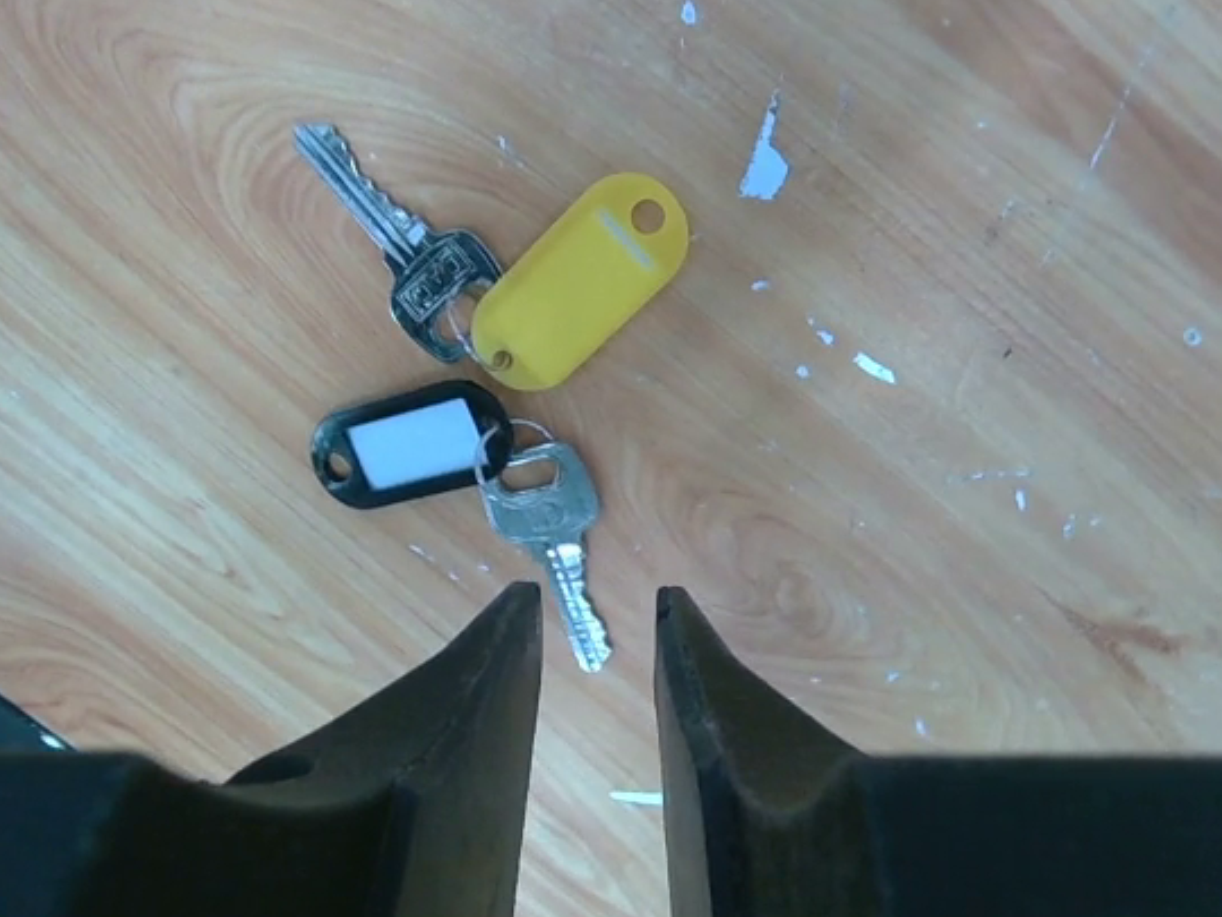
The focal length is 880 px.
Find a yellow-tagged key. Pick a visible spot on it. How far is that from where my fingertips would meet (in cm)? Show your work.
Where the fingertips would meet: at (595, 608), depth ~ 14.9 cm
Yellow-tagged key: at (618, 247), depth ~ 16.2 cm
Forward = object depth - fingertip depth = 16.2 - 14.9 = 1.3 cm
Right of the fingertips ~ 0.4 cm
Down from the fingertips ~ -6.4 cm
Distance = sqrt(forward**2 + right**2 + down**2) = sqrt(1.3**2 + 0.4**2 + (-6.4)**2) = 6.5 cm
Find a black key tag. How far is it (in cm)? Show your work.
Position in the image: (406, 447)
Edges: (400, 397), (425, 496)
Size in pixels = sqrt((425 - 400)**2 + (496 - 397)**2) = 102 px
Real size ~ 2.1 cm
Distance from the camera = focal length * real size / size in pixels = 880 * 2.1 / 102 = 18.1 cm
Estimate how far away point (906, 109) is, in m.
0.15
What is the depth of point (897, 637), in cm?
18.4
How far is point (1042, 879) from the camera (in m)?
0.03
